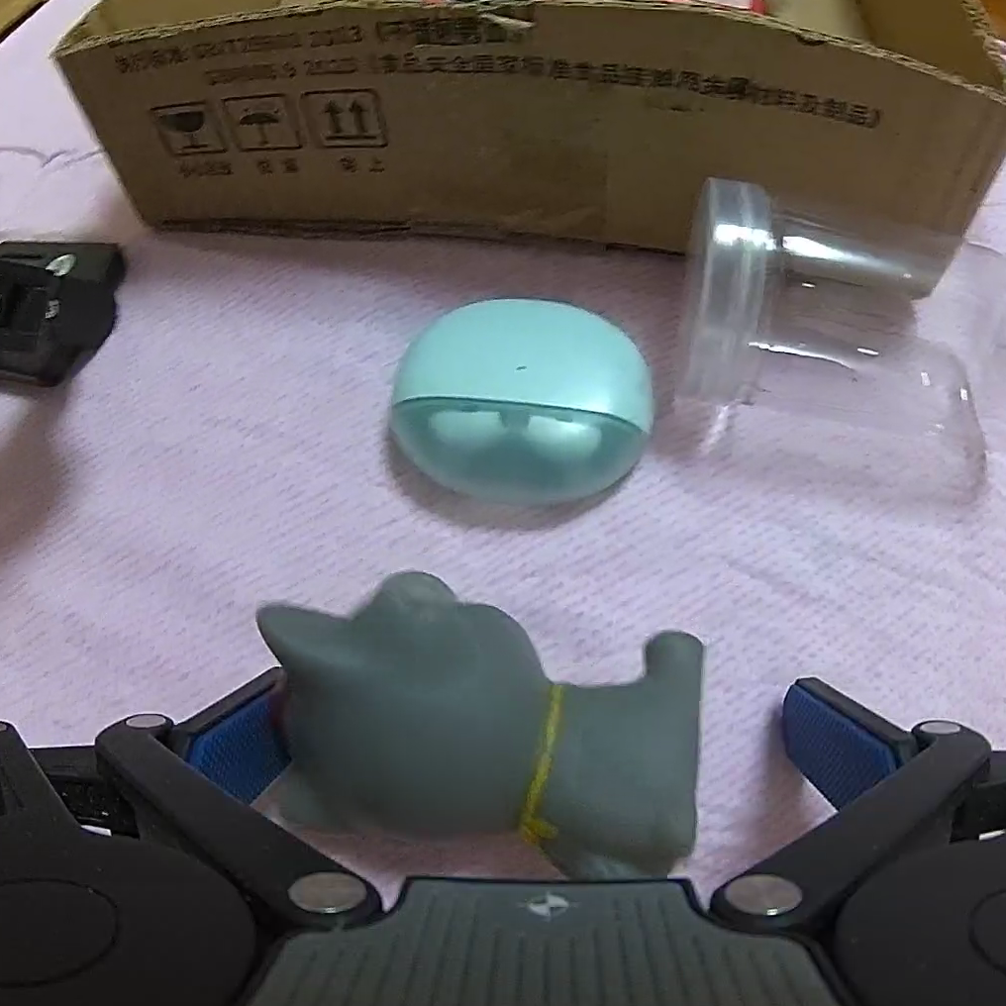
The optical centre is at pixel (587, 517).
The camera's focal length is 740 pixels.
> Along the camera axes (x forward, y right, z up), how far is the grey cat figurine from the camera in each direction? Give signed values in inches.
[4.2, -0.3, -1.3]
